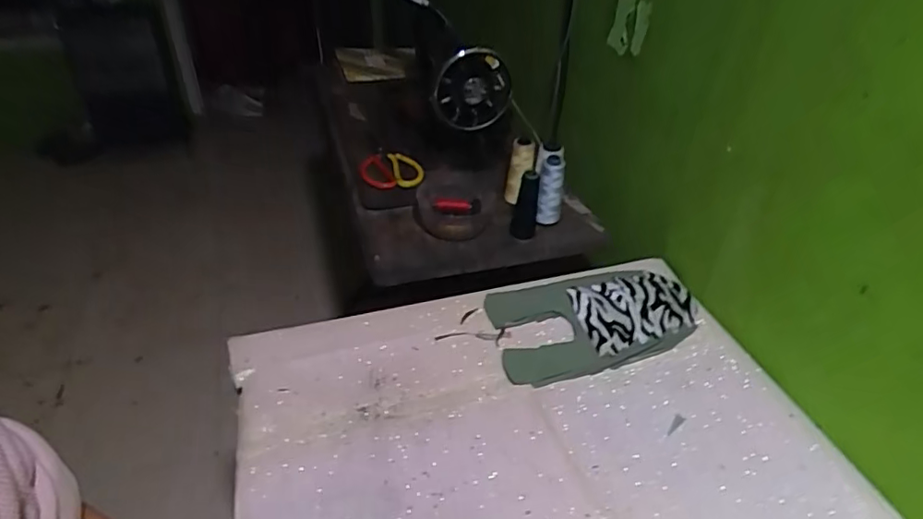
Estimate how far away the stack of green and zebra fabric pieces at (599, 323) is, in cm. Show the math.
Endpoints: (503, 349), (695, 314)
Real size: about 25.7 cm
Size in the image = sqrt((695 - 503)^2 + (349 - 314)^2) = 195 px
Focal length: about 560 px
Depth = focal length * real size / size in the image = 560 * 25.7 / 195 = 73.8 cm
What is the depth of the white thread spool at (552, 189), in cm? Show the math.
Endpoints: (553, 154), (548, 225)
Real size: about 11.5 cm
Size in the image = sqrt((553 - 548)^2 + (225 - 154)^2) = 71 px
Depth = focal length * real size / size in the image = 560 * 11.5 / 71 = 90.7 cm
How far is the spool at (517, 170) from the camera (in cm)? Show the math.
Endpoints: (526, 137), (513, 204)
Real size: about 11.5 cm
Size in the image = sqrt((526 - 513)^2 + (204 - 137)^2) = 68 px
Depth = focal length * real size / size in the image = 560 * 11.5 / 68 = 94.7 cm
